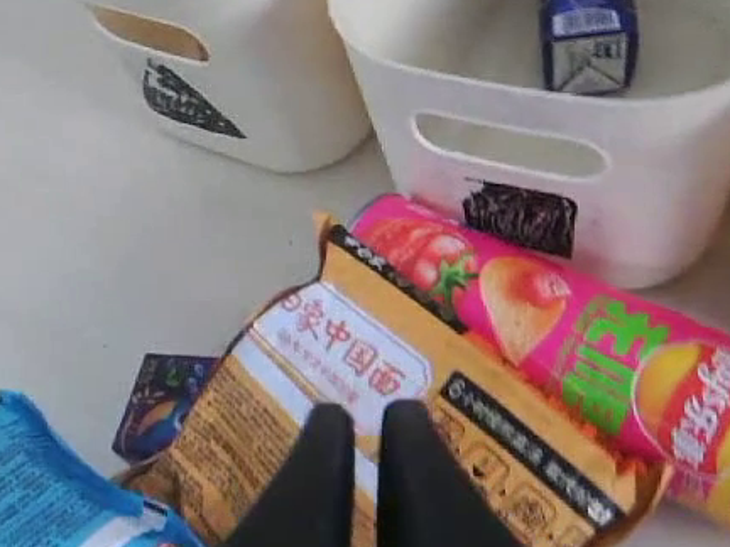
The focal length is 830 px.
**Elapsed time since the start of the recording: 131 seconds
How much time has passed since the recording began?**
131 seconds have passed since the recording began.

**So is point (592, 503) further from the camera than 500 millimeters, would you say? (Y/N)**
N

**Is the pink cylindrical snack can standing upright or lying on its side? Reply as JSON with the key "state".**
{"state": "lying on its side"}

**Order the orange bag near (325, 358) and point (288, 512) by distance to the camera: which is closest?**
point (288, 512)

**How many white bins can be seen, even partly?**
Two bins

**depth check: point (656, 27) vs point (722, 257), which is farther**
point (656, 27)

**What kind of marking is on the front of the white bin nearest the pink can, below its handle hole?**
A black scribbled patch

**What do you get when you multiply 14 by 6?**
Eighty-four (84)

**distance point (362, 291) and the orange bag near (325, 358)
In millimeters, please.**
30 millimeters

